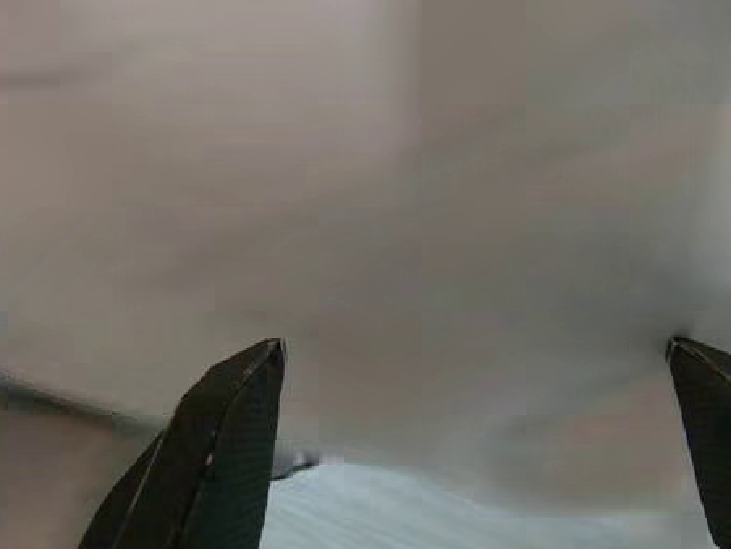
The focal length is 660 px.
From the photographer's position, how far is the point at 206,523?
7.8 cm

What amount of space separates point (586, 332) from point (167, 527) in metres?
0.07

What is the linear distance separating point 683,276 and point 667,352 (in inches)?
0.52

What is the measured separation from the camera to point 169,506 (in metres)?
0.07

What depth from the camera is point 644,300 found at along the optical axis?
0.10 meters

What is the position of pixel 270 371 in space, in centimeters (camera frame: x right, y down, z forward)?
(-1.5, 1.5, 10.4)

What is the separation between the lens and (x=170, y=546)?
2.71 inches

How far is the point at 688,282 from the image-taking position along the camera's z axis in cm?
10.0

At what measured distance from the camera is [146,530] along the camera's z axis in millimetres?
69

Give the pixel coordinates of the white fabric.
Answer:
[388, 140]

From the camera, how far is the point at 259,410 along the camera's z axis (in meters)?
0.10

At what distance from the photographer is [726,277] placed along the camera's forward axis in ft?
0.33

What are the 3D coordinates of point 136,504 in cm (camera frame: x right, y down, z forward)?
(-2.4, 2.4, 7.1)
